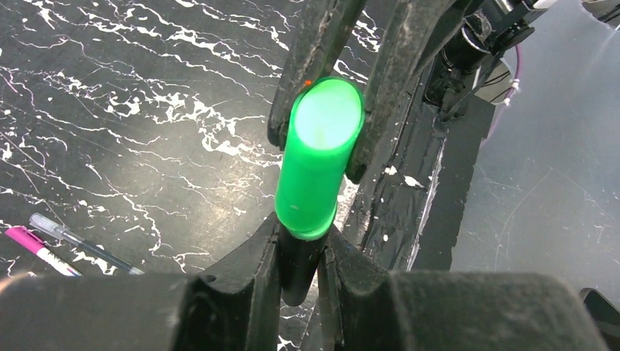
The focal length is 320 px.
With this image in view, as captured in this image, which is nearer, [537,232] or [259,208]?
[259,208]

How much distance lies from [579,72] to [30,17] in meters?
0.865

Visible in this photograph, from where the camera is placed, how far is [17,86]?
1.303ft

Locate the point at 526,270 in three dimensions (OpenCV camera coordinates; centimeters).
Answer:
(31.1, 12.9, 43.7)

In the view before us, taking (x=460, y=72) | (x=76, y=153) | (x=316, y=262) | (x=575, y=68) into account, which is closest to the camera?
(x=316, y=262)

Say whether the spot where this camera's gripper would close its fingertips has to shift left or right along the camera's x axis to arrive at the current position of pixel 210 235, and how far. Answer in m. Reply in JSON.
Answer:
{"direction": "left", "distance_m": 0.112}

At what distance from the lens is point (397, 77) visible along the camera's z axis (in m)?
0.069

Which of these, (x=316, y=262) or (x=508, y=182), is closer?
(x=316, y=262)

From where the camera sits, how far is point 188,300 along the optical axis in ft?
0.108

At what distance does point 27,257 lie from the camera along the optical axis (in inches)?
13.76

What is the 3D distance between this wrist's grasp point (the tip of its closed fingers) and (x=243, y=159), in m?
0.282

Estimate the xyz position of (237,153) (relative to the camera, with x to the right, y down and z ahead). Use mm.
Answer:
(-87, -33, 418)

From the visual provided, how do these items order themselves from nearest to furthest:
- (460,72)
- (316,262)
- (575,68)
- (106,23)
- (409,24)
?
1. (409,24)
2. (316,262)
3. (106,23)
4. (460,72)
5. (575,68)

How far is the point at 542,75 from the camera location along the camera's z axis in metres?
0.534

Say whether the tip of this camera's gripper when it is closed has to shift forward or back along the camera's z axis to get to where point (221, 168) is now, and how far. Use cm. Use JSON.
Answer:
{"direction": "forward", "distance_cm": 26.0}

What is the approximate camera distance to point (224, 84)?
0.441m

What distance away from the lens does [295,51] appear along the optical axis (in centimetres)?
7.2

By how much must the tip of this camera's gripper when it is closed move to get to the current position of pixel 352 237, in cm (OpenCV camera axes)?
(6.6, 6.0, 26.8)

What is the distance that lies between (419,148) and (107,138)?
0.423 meters

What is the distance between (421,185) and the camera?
0.447m

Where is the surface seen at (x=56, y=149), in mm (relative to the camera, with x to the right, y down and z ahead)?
(-305, -36, 384)

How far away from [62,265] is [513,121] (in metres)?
0.649

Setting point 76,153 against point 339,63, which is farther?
point 339,63

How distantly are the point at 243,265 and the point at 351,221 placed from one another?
13.76 inches

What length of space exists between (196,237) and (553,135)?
0.566 meters

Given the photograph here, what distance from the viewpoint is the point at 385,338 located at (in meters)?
0.032

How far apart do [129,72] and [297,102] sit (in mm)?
441
